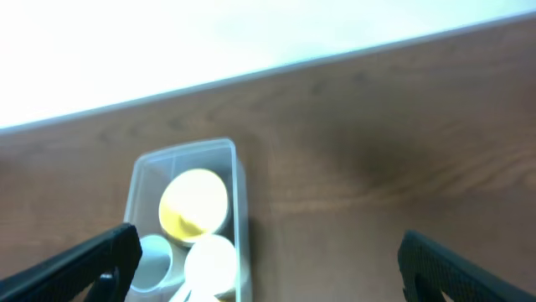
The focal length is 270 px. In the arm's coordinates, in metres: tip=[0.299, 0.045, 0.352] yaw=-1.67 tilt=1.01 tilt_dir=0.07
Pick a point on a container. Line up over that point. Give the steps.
Container: pixel (207, 154)
Going straight down, the gripper lands at: (333, 301)
Offset right in the picture: about -0.180 m
Offset up in the picture: about 0.220 m
Picture right, in the arm's axes = (cos(yaw), sin(yaw)) = (cos(-1.67), sin(-1.67)) = (-0.099, -0.995)
Picture up, in the arm's axes = (-sin(yaw), cos(yaw)) = (0.995, -0.099)
Move = offset right * picture right + offset up * picture up = -0.180 * (-0.099, -0.995) + 0.220 * (0.995, -0.099) = (0.237, 0.157) m
Target = tip + move = (0.299, 0.045) + (0.237, 0.157) = (0.536, 0.202) m
Distance to move = sqrt(0.237^2 + 0.157^2) = 0.284 m
Lined up before moving (within 0.02 m)? 0.284 >= 0.02, so no
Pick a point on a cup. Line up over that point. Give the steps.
Cup: pixel (194, 200)
Going straight down, the gripper lands at: (333, 301)
Offset right in the picture: about -0.214 m
Offset up in the picture: about 0.154 m
Picture right, in the arm's axes = (cos(yaw), sin(yaw)) = (cos(-1.67), sin(-1.67)) = (-0.099, -0.995)
Picture up, in the arm's axes = (-sin(yaw), cos(yaw)) = (0.995, -0.099)
Move = offset right * picture right + offset up * picture up = -0.214 * (-0.099, -0.995) + 0.154 * (0.995, -0.099) = (0.174, 0.198) m
Target = tip + move = (0.299, 0.045) + (0.174, 0.198) = (0.473, 0.243) m
Distance to move = sqrt(0.174^2 + 0.198^2) = 0.264 m
Lined up before moving (within 0.02 m)? 0.264 >= 0.02, so no
